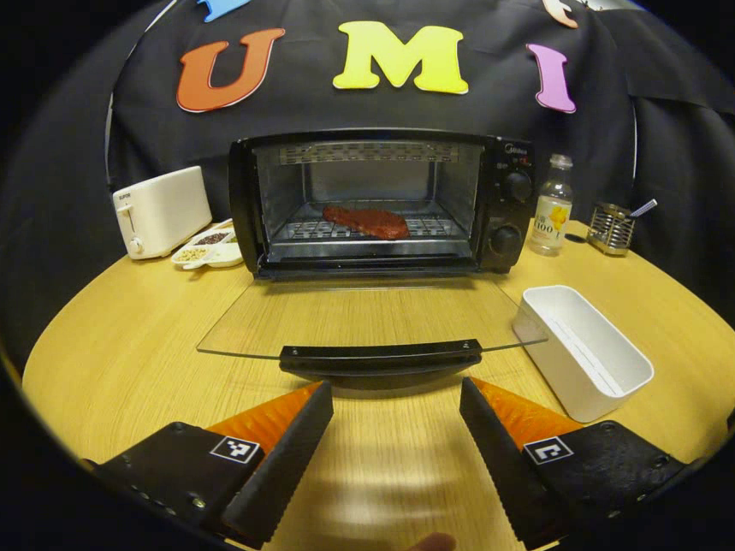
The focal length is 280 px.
Question: Guess how far the divided dish at [209, 249] is from the lens. Roughly is fine.
Answer: The depth at the divided dish at [209, 249] is 16 in.

Question: Could you tell me how far apart the spot at pixel [511, 204] and the divided dish at [209, 249] really are? Roughly is fine.
Answer: From the spot at pixel [511, 204] to the divided dish at [209, 249] it is 18 in.

Question: What's the distance to the spot at pixel [532, 429] from the camera position? Roughly is fine.
Answer: From where the picture was taken, the spot at pixel [532, 429] is about 3 in away.

Question: Need depth of the spot at pixel [166, 274] from the camera. Roughly is fine.
Answer: The spot at pixel [166, 274] sits 15 in from the camera.

Question: Out of the spot at pixel [511, 204] and the spot at pixel [223, 298], which one is the farther away?
Answer: In this photo, of the spot at pixel [511, 204] and the spot at pixel [223, 298], the more distant one is the spot at pixel [223, 298].

Question: camera to the spot at pixel [250, 223] distance pls
Roughly is fine.
Answer: Along the camera's viewing axis, the spot at pixel [250, 223] is 11 in out.

Question: the spot at pixel [554, 113] vs the spot at pixel [257, 429], which is further away
Answer: Comparing how far the spot at pixel [554, 113] and the spot at pixel [257, 429] are from the camera, the farther is the spot at pixel [554, 113].

Question: What is the distance between the spot at pixel [532, 429] and the spot at pixel [554, 113], measured point to point? Roughly is fine.
Answer: distance from the spot at pixel [532, 429] to the spot at pixel [554, 113] is roughly 35 in

